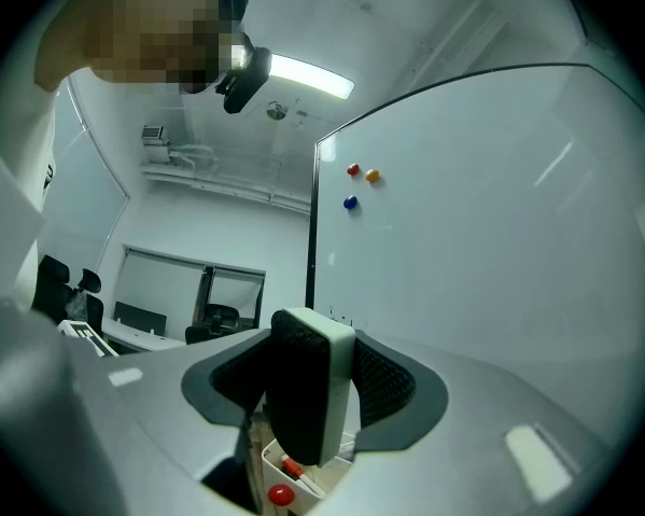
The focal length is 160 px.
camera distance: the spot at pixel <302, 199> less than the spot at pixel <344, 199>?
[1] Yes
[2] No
2
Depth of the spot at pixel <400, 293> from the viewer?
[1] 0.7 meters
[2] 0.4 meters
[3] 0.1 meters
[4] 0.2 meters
4
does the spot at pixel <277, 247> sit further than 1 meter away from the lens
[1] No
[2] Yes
2
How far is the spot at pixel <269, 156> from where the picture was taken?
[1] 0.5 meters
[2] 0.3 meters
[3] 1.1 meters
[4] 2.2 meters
4
